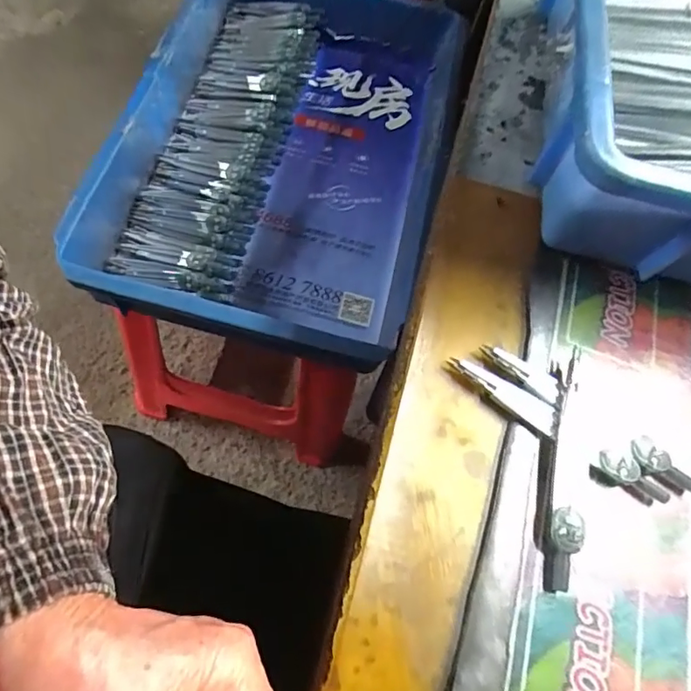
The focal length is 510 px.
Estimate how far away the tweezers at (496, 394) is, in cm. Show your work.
Edges: (446, 361), (555, 429)
True span across the line of sight ≈ 6.5 cm
Span in the image = √((555 − 446)² + (429 − 361)²) = 128 px
Distance from the camera = focal length × true span / span in the image = 510 × 6.5 / 128 = 25.9 cm
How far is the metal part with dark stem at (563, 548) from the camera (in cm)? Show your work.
Edges: (565, 506), (564, 591)
True span across the line of sight ≈ 3.7 cm
Span in the image = √((565 − 564)² + (591 − 506)²) = 85 px
Distance from the camera = focal length × true span / span in the image = 510 × 3.7 / 85 = 22.2 cm
